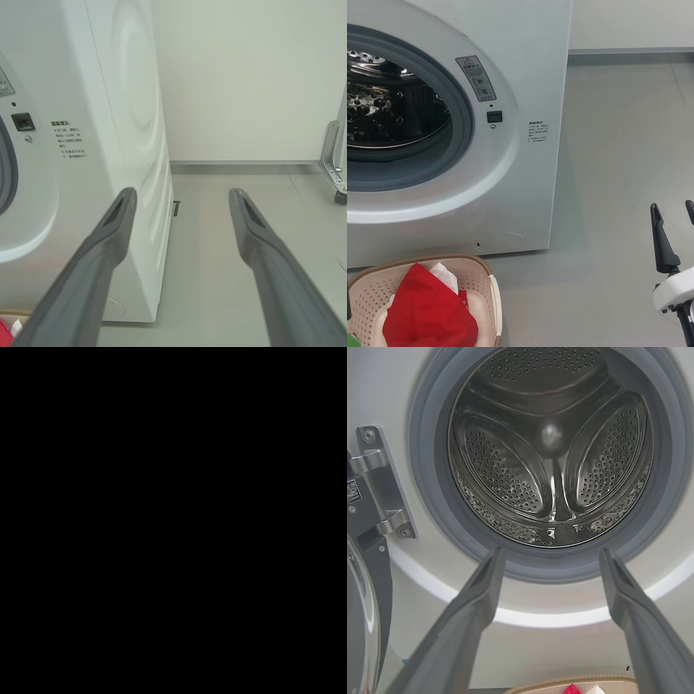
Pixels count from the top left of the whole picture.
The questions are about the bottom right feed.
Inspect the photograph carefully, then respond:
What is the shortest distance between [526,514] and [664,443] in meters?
0.202

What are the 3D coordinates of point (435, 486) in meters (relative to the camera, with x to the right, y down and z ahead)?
(-0.096, -0.039, 0.289)

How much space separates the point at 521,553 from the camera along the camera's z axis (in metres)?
0.348

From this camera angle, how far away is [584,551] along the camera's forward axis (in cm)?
33.0

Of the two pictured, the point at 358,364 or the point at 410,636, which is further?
the point at 410,636

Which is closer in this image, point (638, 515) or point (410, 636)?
point (638, 515)

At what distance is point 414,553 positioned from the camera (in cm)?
33.4

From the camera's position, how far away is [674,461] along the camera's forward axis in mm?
235

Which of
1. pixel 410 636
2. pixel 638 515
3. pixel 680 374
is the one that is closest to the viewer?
pixel 680 374

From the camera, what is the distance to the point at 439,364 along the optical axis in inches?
8.82

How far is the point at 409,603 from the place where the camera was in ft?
1.194

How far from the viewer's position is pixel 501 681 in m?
0.444

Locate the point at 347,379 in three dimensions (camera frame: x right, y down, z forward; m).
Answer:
(-0.163, -0.133, 0.236)

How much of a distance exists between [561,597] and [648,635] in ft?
1.023

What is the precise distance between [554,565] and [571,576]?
0.028m

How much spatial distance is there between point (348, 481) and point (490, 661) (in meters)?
0.347

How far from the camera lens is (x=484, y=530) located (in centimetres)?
33.9
